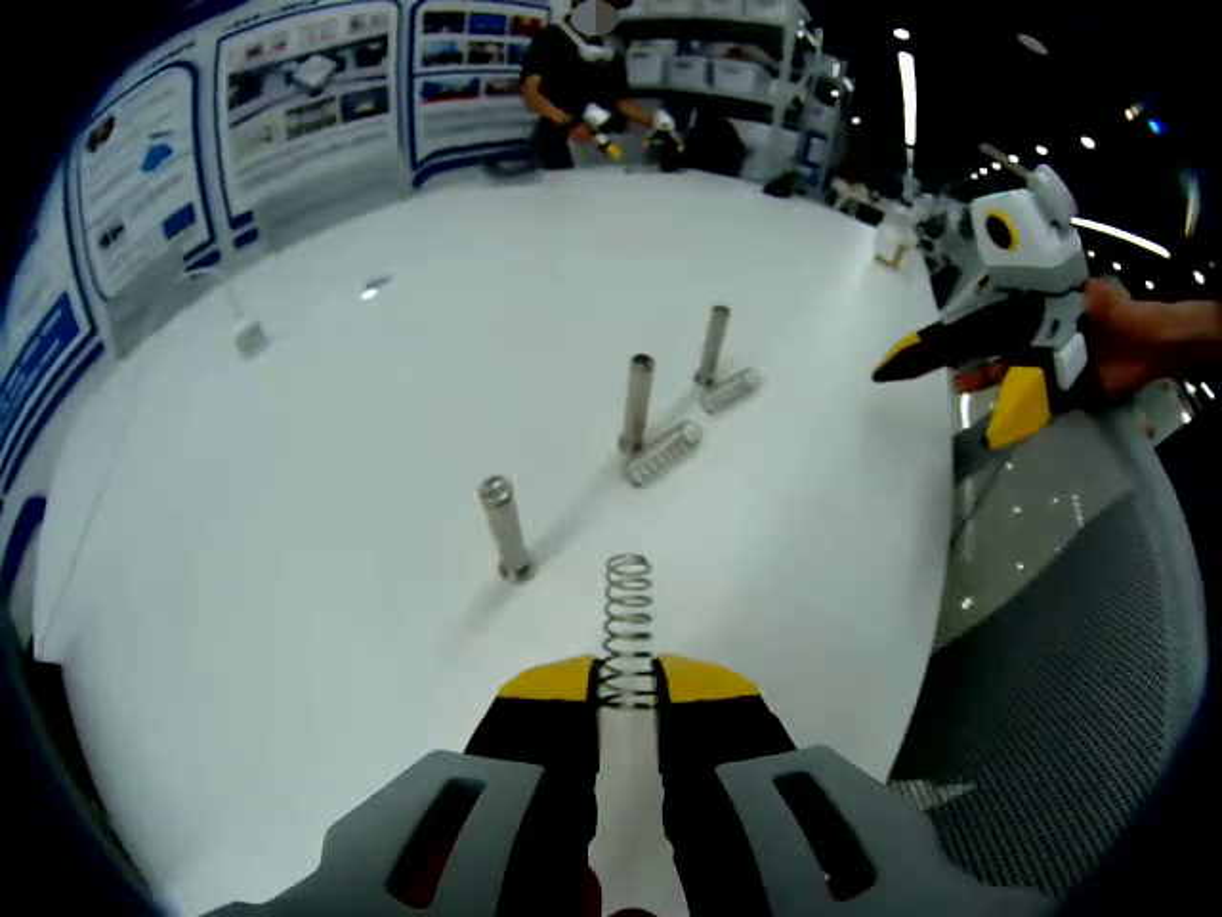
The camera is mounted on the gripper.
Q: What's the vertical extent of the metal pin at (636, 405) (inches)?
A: about 2.3 in
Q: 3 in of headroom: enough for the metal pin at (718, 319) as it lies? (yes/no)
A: yes
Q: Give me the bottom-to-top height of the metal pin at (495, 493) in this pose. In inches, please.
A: about 2.3 in
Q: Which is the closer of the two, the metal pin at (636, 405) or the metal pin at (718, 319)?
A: the metal pin at (636, 405)
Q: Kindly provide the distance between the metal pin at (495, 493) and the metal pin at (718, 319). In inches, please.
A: about 7.2 in
